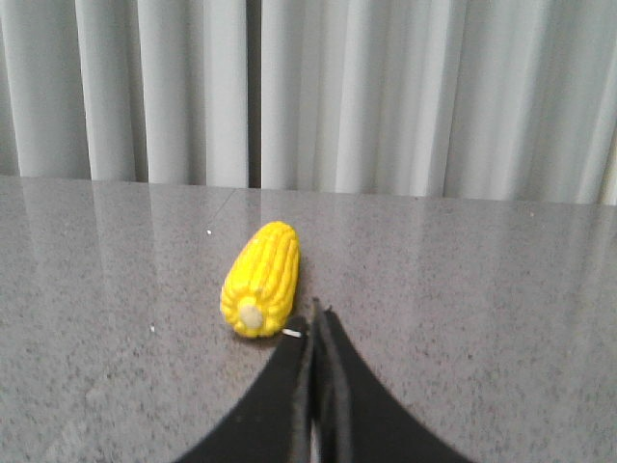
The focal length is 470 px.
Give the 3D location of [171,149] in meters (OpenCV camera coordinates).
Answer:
(-0.206, -0.109, 0.731)

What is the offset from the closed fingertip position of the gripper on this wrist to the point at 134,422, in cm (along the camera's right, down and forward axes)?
(-9.4, 7.5, 13.8)

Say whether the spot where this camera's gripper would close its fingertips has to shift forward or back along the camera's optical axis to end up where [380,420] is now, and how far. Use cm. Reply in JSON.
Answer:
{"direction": "back", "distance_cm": 4.6}

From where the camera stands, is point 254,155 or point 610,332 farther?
point 254,155

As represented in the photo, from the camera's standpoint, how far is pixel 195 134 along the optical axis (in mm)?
738

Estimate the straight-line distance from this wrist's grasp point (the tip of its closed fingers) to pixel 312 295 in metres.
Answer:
0.283

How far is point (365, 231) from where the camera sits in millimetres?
555

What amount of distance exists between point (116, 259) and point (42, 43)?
42.2cm

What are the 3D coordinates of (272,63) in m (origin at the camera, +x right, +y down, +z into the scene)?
(-0.046, -0.218, 0.662)

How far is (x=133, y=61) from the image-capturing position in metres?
0.698

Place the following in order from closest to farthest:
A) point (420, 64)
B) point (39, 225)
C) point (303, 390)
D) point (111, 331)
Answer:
point (303, 390), point (111, 331), point (39, 225), point (420, 64)

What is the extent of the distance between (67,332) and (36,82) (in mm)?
517

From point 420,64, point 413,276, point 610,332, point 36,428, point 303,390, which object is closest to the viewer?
point 303,390

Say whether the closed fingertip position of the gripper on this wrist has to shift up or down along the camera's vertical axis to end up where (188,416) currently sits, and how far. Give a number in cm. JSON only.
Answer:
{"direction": "down", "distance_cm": 7.5}

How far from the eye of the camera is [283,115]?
0.688m

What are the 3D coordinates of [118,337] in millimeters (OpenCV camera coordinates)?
(-129, 80, 329)

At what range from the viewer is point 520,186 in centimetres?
71.6

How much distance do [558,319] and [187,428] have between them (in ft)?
0.954

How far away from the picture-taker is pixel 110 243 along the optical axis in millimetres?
491

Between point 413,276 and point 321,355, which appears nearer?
point 321,355

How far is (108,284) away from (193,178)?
382mm

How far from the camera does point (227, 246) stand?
496 mm

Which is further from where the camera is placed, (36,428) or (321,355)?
(36,428)

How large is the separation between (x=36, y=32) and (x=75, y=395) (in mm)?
602

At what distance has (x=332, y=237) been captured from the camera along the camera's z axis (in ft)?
1.749

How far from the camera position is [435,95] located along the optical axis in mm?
661

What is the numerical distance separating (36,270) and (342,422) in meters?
0.427
